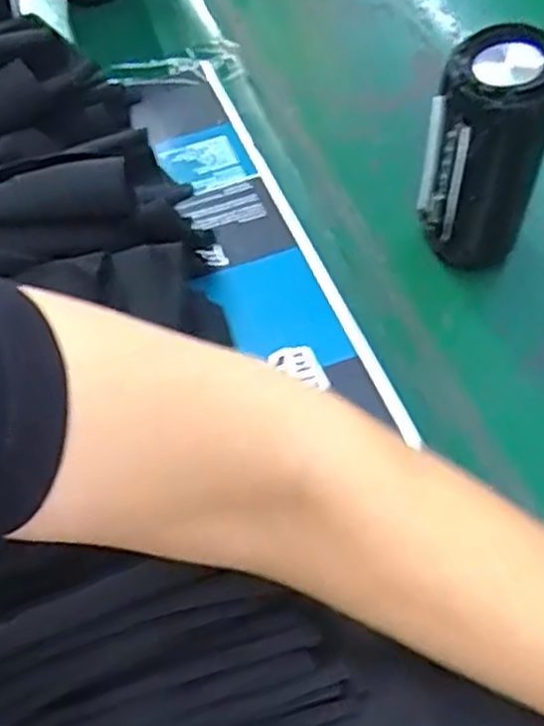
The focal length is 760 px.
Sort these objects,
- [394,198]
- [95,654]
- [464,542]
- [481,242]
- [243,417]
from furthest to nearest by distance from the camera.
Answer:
[394,198]
[481,242]
[95,654]
[464,542]
[243,417]

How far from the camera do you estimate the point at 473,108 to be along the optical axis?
15.47 inches

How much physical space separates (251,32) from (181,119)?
0.142 m

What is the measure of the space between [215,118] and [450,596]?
39.8cm

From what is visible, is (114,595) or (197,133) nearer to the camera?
(114,595)

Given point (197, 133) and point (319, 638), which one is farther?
point (197, 133)

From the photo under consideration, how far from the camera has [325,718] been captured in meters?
0.288

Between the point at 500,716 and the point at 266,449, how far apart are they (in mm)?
158

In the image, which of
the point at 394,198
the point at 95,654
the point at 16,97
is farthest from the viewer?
the point at 394,198

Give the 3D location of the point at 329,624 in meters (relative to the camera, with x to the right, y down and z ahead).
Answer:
(0.022, 0.102, 0.299)

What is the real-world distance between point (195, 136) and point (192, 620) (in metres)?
0.364

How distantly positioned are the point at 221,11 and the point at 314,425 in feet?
1.638

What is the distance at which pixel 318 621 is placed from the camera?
0.981 feet

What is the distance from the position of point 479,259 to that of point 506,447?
0.431 ft

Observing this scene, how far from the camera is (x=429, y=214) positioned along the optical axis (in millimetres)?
473

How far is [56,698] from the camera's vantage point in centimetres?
28.5

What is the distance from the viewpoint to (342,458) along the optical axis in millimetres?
250

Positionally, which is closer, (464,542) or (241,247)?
(464,542)

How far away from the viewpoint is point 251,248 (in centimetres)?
49.3

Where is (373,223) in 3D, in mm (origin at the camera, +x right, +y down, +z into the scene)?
(69, -96, 521)

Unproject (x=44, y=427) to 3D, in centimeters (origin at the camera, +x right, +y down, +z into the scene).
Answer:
(-6.1, 1.7, 19.9)

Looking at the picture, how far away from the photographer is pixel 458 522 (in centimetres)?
26.3

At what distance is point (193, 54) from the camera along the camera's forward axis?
1.918 feet
